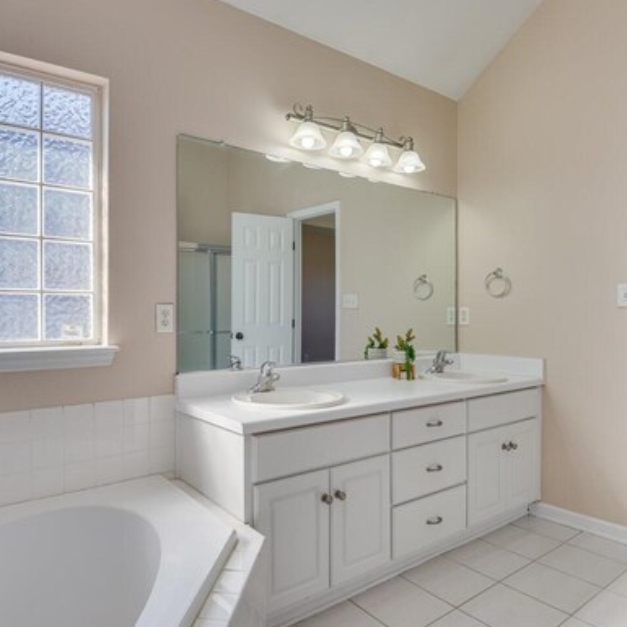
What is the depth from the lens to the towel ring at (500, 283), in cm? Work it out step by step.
Opposite edges: (498, 267), (498, 299)
Real size across the line of sight ≈ 18.5 cm
Size in pixels = 299 − 267 = 32 px
Focal length ≈ 510 px
Depth = focal length × real size ÷ size in pixels = 510 × 18.5 ÷ 32 = 294.8 cm
